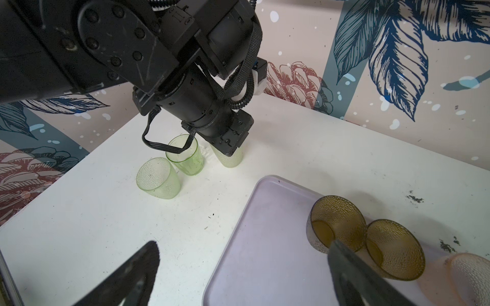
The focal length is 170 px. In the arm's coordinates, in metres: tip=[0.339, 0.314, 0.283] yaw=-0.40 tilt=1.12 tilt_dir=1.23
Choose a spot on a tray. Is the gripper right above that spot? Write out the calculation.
Tray: at (271, 270)
Where the gripper would land: (259, 276)
Error right in the picture ≈ 0.022 m
Error up in the picture ≈ 0.008 m
Picture right, in the arm's axes = (cos(yaw), sin(yaw)) = (cos(-0.40), sin(-0.40)) = (0.921, -0.389)
Picture up, in the arm's axes = (-sin(yaw), cos(yaw)) = (0.389, 0.921)
Move = error right × picture right + error up × picture up = 0.022 × (0.921, -0.389) + 0.008 × (0.389, 0.921) = (0.023, -0.001) m
Goal = tip + move = (0.339, 0.314) + (0.023, -0.001) = (0.362, 0.313) m
Length of the move = √(0.023² + (-0.001)²) = 0.023 m
Lined up (within 0.02 m)? 0.023 ≥ 0.02, so no
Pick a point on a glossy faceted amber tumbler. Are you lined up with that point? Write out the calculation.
Glossy faceted amber tumbler: at (335, 219)
Where the gripper would land: (259, 276)
Error right in the picture ≈ 0.141 m
Error up in the picture ≈ 0.075 m
Picture right, in the arm's axes = (cos(yaw), sin(yaw)) = (cos(-0.40), sin(-0.40)) = (0.921, -0.389)
Picture up, in the arm's axes = (-sin(yaw), cos(yaw)) = (0.389, 0.921)
Move = error right × picture right + error up × picture up = 0.141 × (0.921, -0.389) + 0.075 × (0.389, 0.921) = (0.159, 0.014) m
Goal = tip + move = (0.339, 0.314) + (0.159, 0.014) = (0.498, 0.328) m
Length of the move = √(0.159² + 0.014²) = 0.160 m
Lined up (within 0.02 m)? 0.160 ≥ 0.02, so no
